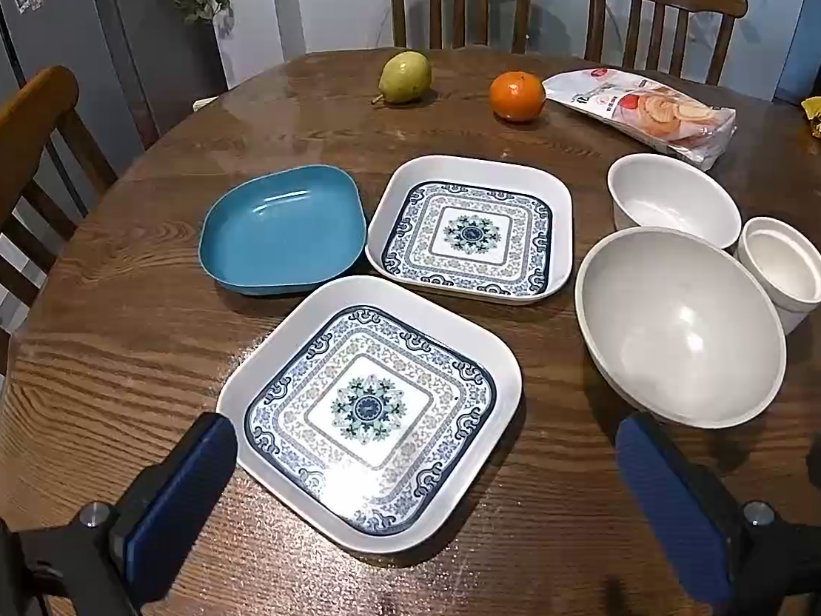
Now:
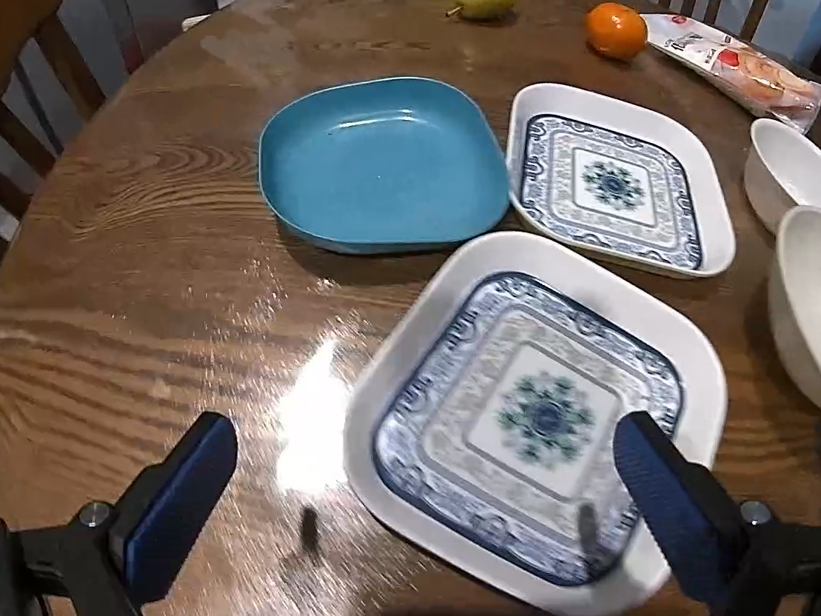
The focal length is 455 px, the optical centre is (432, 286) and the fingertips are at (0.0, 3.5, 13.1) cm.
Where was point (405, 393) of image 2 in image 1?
[272, 386]
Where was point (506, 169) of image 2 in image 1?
[367, 230]
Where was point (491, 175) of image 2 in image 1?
[356, 235]
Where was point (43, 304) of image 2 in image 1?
[61, 329]
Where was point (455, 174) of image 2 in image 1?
[332, 236]
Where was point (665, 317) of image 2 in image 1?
[477, 335]
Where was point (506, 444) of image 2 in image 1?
[334, 424]
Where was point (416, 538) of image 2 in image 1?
[262, 480]
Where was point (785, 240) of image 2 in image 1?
[593, 263]
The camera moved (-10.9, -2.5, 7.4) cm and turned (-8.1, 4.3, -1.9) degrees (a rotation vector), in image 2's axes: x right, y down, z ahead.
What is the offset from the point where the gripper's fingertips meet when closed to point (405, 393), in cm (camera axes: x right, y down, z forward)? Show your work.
In image 1: (272, 386)
Lens distortion: too large to triangulate
Depth by eye ≈ 18.9 cm
Right of the camera = (x - centre x) * depth / focal length = (405 - 432) * 18.9 / 455 = -1.1 cm
Down from the camera = (y - centre y) * depth / focal length = (393 - 286) * 18.9 / 455 = 4.4 cm
From the fingertips = (right, down, depth) - fingertips = (-1.1, 4.4, 18.9) - (0.0, 3.5, 13.1) = (-1.1, 0.9, 5.8) cm
Is that point where the fingertips would close? no
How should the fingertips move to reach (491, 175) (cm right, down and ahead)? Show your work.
In image 1: (356, 235)
Lens distortion: small
Without the rotation = (356, 235) rotated by (8.1, -4.3, 1.9) degrees = (321, 164)
Parallax in x = 321 - 491 = -170 px
Pixels from centre = 321 - 432 = -111 px
Depth = (focal length * move right - pixels from centre * move ahead) / parallax = (455 * (-10.9) - (-111) * 7.4) / (-170) = (-4959.5 - (-821.4)) / (-170) = -4138.1 / (-170) = 24.3 cm
Right of the camera ≈ 3.3 cm
Down from the camera ≈ -6.2 cm
From the fingertips = (right, down, depth) - fingertips = (3.3, -6.2, 24.3) - (0.0, 3.5, 13.1) = (3.3, -9.7, 11.2) cm
Is that point where the fingertips would close? no
